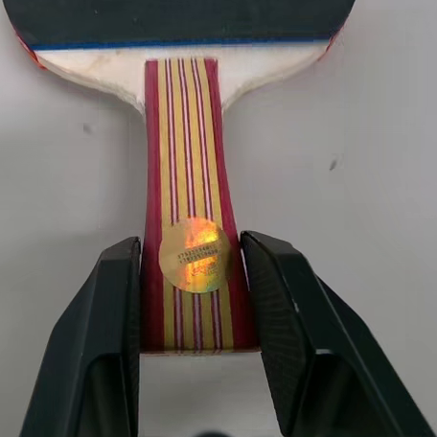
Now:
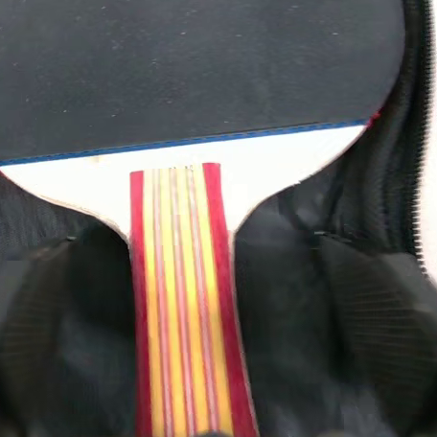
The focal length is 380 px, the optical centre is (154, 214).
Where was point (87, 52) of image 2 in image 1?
out of view
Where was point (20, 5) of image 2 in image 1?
out of view
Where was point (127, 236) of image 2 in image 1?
moved
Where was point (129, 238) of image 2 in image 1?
moved
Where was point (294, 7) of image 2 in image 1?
out of view
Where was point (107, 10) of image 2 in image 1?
out of view
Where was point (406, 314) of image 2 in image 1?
on the gripper
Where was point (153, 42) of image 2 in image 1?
out of view
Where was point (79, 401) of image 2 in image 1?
out of view
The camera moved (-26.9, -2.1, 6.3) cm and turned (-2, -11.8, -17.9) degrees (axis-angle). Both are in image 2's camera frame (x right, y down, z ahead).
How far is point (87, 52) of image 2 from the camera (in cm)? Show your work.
Same point in image 1: out of view, so can't triangulate
Depth: about 13.0 cm
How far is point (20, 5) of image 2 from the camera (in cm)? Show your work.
Same point in image 1: out of view, so can't triangulate
Depth: about 14.0 cm
